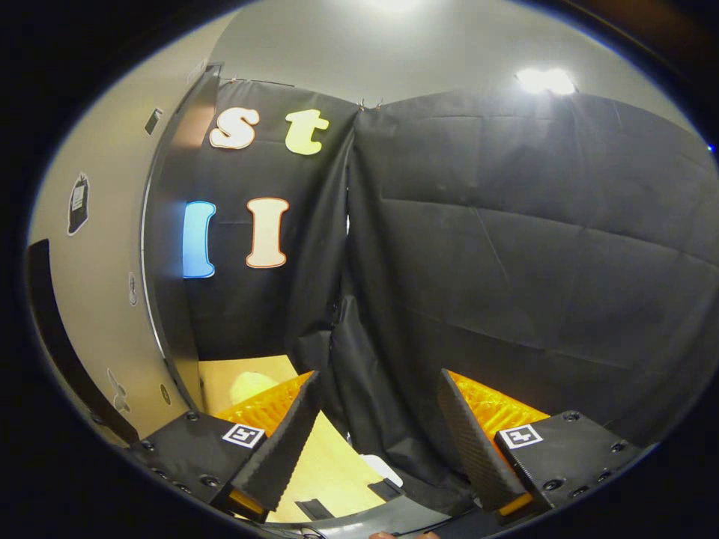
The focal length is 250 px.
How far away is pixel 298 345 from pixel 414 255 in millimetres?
667

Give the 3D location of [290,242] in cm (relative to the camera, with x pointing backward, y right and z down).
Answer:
(-91.0, -27.1, -11.9)

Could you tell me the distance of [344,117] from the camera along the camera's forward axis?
2.950 ft

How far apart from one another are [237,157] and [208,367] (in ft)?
2.79

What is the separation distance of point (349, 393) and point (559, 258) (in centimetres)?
92.6

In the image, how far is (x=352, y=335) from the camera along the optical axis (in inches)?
35.74

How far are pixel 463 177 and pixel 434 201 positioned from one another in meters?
0.12

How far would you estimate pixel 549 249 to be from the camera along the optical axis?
15.89 inches

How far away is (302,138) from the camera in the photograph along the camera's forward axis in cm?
83.0

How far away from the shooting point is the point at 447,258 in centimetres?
59.7

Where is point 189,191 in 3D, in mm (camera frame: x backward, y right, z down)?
(-631, -593, -305)

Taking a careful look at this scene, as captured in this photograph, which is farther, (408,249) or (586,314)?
(408,249)

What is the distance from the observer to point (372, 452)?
2.458 ft

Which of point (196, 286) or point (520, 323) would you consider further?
point (196, 286)

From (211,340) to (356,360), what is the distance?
58.1 centimetres

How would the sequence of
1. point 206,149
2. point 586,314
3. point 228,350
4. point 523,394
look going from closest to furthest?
point 586,314 → point 523,394 → point 206,149 → point 228,350

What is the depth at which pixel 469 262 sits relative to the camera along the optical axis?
551 mm

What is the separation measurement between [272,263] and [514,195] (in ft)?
2.76

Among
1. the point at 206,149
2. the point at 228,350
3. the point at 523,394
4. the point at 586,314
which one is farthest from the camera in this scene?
the point at 228,350

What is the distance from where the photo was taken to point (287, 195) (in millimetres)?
860

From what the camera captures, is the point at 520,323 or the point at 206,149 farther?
the point at 206,149

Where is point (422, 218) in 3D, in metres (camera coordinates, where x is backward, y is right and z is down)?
(-0.659, 0.179, -0.170)

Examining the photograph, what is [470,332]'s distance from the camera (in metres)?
0.54
